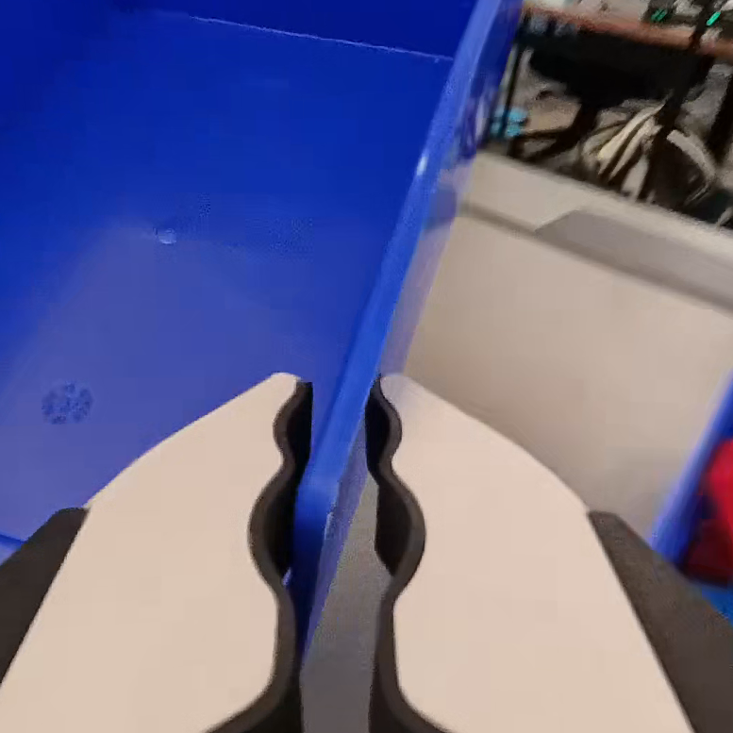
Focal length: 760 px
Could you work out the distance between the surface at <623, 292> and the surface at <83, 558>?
22.8 in
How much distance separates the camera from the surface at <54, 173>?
11.4 in
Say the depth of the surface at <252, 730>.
2.6 in
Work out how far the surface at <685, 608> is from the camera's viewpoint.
3.1 in
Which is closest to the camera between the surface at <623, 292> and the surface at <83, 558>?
the surface at <83, 558>
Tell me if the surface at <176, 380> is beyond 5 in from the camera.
yes
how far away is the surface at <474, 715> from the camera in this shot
2.6 in
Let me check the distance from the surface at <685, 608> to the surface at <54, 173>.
10.9 in
